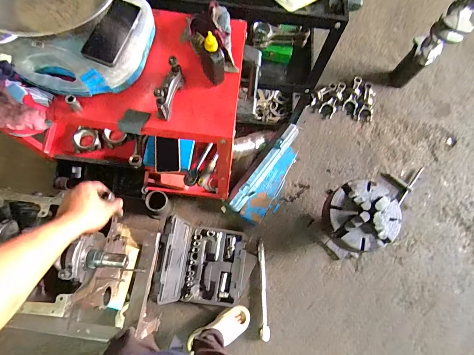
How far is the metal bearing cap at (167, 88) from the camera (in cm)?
65.0
